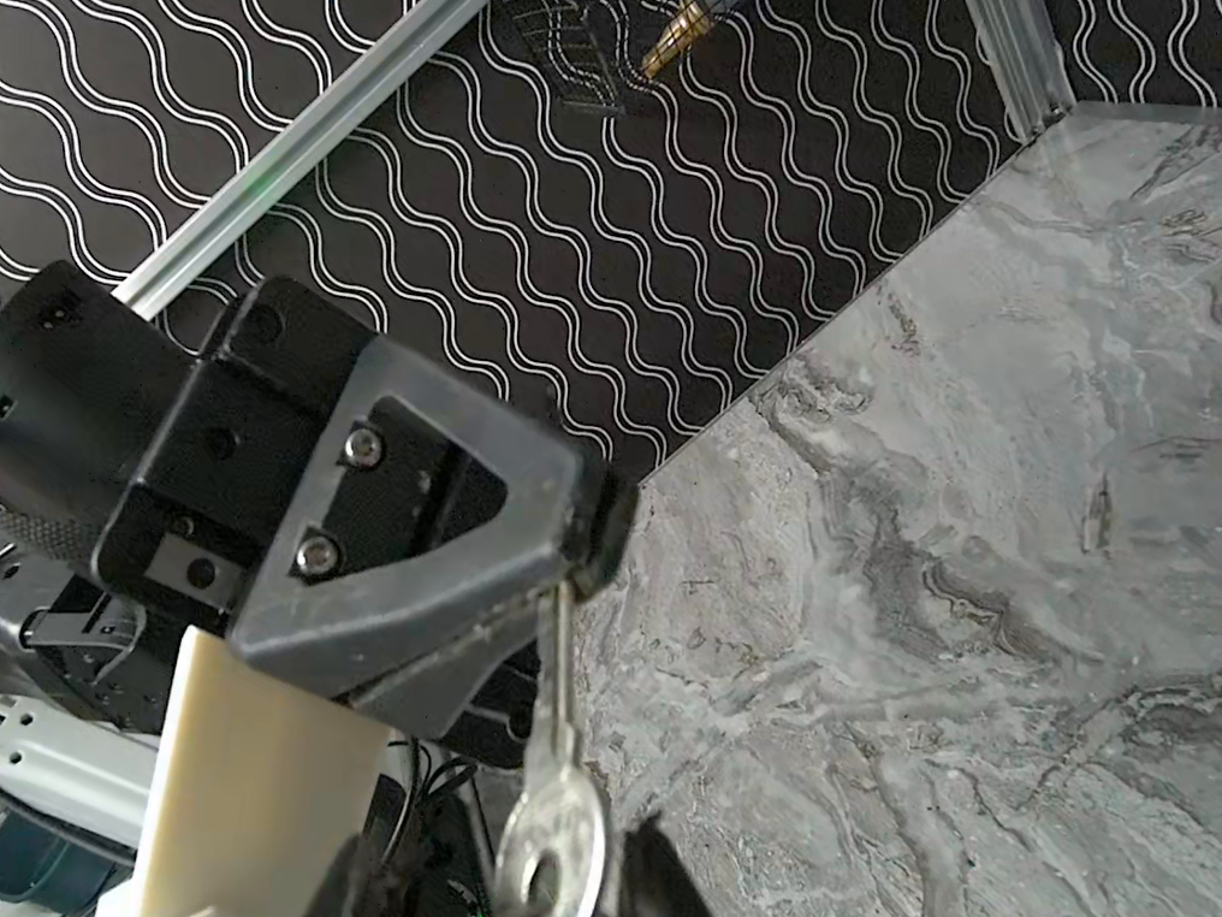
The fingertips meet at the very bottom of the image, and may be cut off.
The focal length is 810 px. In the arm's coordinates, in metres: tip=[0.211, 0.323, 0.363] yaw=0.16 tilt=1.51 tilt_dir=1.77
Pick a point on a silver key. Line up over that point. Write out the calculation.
Silver key: at (556, 823)
Going straight down, the gripper lands: below the image
Error right in the image ≈ 0.013 m
Error up in the image ≈ -0.002 m
Image right, in the arm's axes = (cos(yaw), sin(yaw)) = (cos(0.16), sin(0.16)) = (0.987, 0.159)
Image up, in the arm's axes = (-sin(yaw), cos(yaw)) = (-0.159, 0.987)
Move = error right * image right + error up * image up = 0.013 * (0.987, 0.159) + (-0.002) * (-0.159, 0.987) = (0.013, 0.000) m
New position = tip + move = (0.211, 0.323) + (0.013, 0.000) = (0.224, 0.323) m
Length of the move = sqrt(0.013^2 + 0.000^2) = 0.013 m
Lined up before moving (within 0.02 m)? 0.013 < 0.02, so yes
